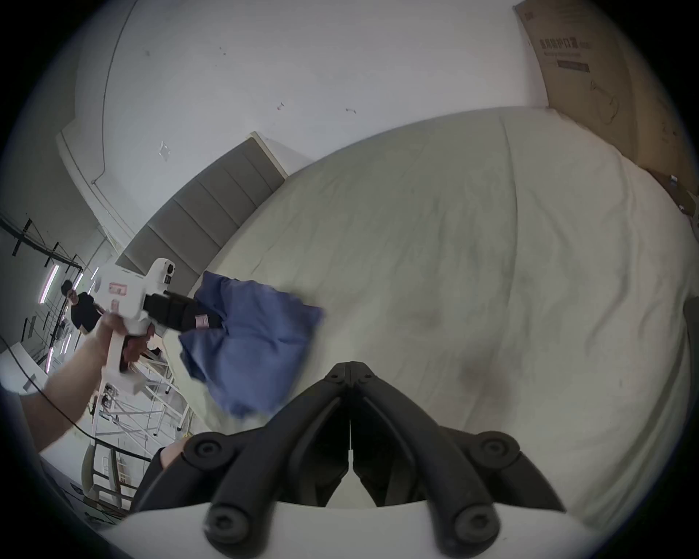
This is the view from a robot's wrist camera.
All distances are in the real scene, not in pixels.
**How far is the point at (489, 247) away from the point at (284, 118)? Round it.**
roughly 120 cm

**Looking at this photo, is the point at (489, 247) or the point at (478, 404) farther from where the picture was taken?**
the point at (489, 247)

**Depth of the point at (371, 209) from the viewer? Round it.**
roughly 37 cm

